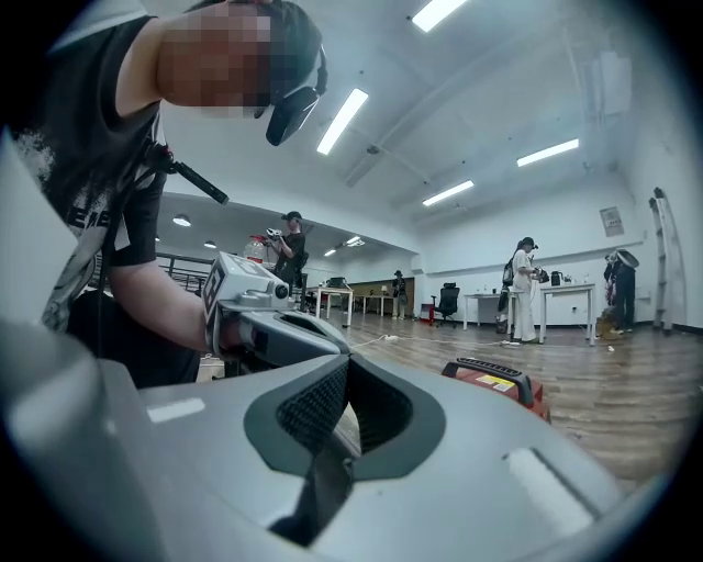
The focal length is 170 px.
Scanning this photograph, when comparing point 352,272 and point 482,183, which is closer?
point 482,183

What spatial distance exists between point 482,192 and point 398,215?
8.551ft

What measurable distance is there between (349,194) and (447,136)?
2.646 metres

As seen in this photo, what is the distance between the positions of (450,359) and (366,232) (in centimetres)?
354.5

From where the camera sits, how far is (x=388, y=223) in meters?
4.810

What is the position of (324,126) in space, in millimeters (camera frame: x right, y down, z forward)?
(-453, -2386, 2145)

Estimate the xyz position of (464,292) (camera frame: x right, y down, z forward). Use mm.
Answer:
(3259, 551, 4298)

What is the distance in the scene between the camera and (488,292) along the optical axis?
12.178 feet

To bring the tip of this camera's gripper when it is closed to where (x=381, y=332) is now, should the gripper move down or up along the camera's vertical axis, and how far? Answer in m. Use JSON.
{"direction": "down", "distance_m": 1.016}

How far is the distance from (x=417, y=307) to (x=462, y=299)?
1.538 meters

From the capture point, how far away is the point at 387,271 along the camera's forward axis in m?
6.462

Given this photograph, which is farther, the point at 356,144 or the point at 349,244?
the point at 349,244

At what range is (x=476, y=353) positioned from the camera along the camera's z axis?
157.6 cm

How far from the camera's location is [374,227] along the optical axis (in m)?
4.491

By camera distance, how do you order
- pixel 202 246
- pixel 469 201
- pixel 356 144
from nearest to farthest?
1. pixel 356 144
2. pixel 469 201
3. pixel 202 246

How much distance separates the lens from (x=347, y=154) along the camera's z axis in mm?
3224

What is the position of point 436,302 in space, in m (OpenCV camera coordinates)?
(2.706, 0.925, 4.960)

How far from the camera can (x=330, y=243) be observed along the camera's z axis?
225.35 inches

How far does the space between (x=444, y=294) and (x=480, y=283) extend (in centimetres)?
108.6

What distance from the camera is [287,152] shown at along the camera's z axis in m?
3.218

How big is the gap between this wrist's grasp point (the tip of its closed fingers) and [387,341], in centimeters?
236.2

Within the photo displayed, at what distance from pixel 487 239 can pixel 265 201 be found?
5.606 metres

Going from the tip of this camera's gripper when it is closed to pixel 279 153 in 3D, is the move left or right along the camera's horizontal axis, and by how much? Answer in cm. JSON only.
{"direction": "left", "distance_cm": 169.0}

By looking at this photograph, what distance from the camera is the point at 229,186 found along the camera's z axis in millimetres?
2664

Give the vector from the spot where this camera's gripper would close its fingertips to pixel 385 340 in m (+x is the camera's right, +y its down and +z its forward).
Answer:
(0.479, 0.924, 2.179)

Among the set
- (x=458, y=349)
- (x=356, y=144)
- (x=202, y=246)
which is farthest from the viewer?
(x=202, y=246)

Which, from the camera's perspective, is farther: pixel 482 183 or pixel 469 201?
pixel 469 201
